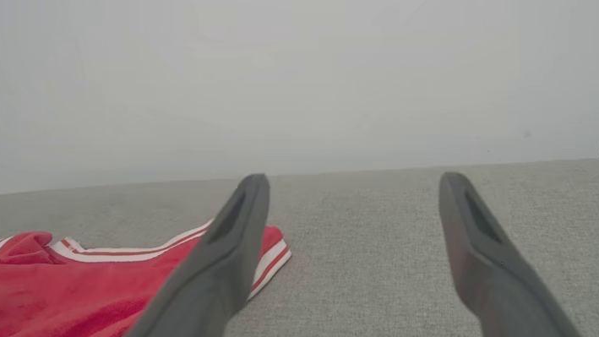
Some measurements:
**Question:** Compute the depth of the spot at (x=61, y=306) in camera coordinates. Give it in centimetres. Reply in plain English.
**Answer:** Approximately 29 cm.

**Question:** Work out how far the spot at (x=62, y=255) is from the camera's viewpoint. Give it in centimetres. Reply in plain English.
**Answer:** It's about 38 cm away.

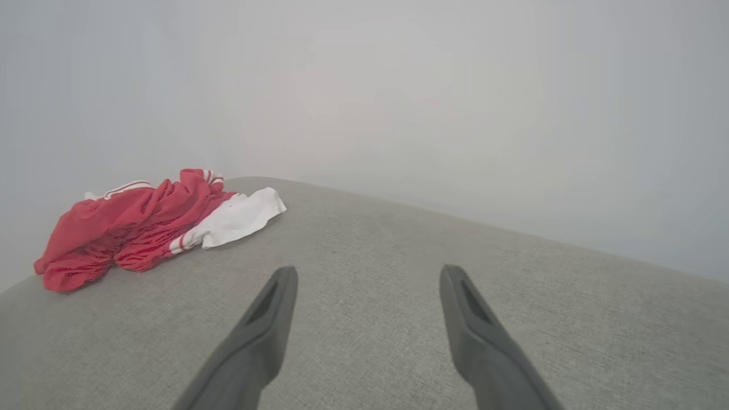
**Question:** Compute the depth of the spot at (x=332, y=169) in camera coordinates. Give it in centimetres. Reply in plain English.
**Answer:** Approximately 66 cm.

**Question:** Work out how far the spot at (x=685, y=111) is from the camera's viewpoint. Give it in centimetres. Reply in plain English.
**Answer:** It's about 35 cm away.

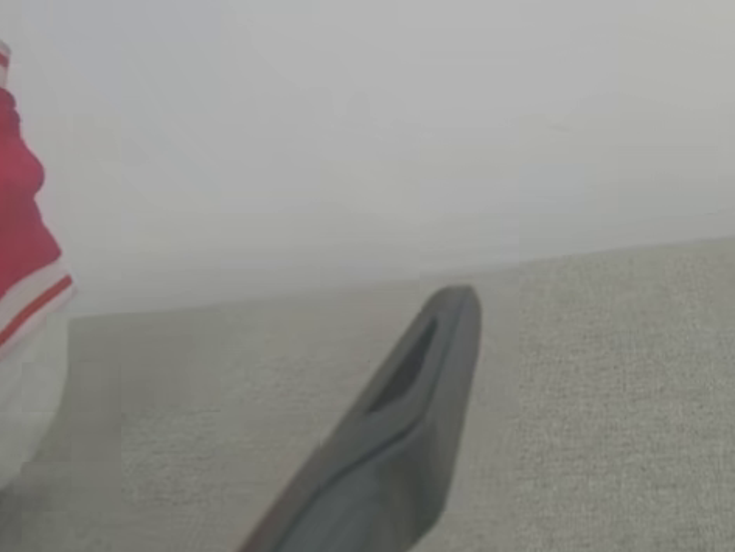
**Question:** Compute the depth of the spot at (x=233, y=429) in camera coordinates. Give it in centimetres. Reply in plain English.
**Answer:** Approximately 36 cm.

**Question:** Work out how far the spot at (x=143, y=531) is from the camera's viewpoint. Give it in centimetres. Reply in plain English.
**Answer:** It's about 32 cm away.

